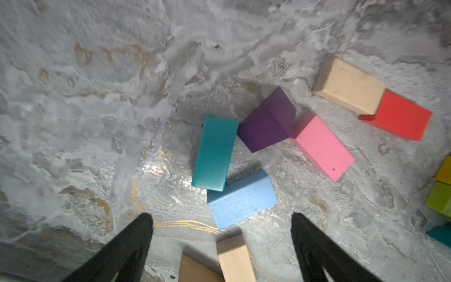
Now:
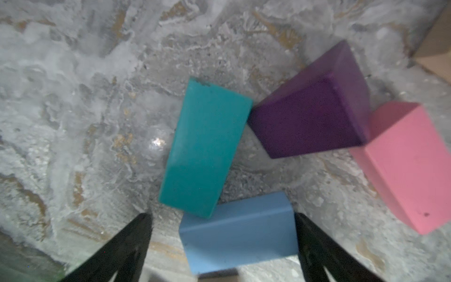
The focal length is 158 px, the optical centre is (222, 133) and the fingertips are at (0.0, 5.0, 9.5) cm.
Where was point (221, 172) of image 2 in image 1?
[226, 162]
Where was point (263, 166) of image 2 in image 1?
[248, 158]
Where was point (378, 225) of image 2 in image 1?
[317, 183]
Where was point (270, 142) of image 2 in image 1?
[249, 143]
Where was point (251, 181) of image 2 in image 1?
[243, 168]
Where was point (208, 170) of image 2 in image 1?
[219, 162]
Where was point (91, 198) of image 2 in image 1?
[142, 196]
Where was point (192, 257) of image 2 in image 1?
[218, 218]
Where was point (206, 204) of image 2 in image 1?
[220, 183]
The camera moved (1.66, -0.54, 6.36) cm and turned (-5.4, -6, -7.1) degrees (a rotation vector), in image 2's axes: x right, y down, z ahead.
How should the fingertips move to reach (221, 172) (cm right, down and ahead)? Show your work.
Match in image 1: (226, 162)
Lens distortion: small
Without the rotation = (226, 162) rotated by (5.4, 6, 7.1) degrees = (240, 148)
Disparity in y = 148 - 172 = -24 px
Pixels from centre = 148 - 133 = 15 px
Depth = (focal length * move down - pixels from centre * move ahead) / disparity = (158 * (-0.54) - 15 * 6.36) / (-24) = (-85.32 - 95.4) / (-24) = -180.72 / (-24) = 7.5 cm
Right of the camera = (x - centre x) * depth / focal length = (221 - 222) * 7.5 / 158 = 0.0 cm
Down from the camera = (y - centre y) * depth / focal length = (172 - 133) * 7.5 / 158 = 1.9 cm
From the fingertips = (right, down, depth) - fingertips = (0.0, 1.9, 7.5) - (0.0, 5.0, 9.5) = (0.0, -3.1, -2.0) cm
Between the fingers? no
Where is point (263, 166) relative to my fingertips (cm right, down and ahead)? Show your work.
Match in image 1: (248, 158)
Lens distortion: small
Without the rotation = (248, 158) rotated by (5.4, 6, 7.1) degrees = (262, 147)
Disparity in y = 147 - 166 = -19 px
Pixels from centre = 147 - 133 = 14 px
Depth = (focal length * move down - pixels from centre * move ahead) / disparity = (158 * (-0.54) - 14 * 6.36) / (-19) = (-85.32 - 89.04) / (-19) = -174.36 / (-19) = 9.2 cm
Right of the camera = (x - centre x) * depth / focal length = (263 - 222) * 9.2 / 158 = 2.4 cm
Down from the camera = (y - centre y) * depth / focal length = (166 - 133) * 9.2 / 158 = 1.9 cm
From the fingertips = (right, down, depth) - fingertips = (2.4, 1.9, 9.2) - (0.0, 5.0, 9.5) = (2.4, -3.1, -0.3) cm
Between the fingers? no
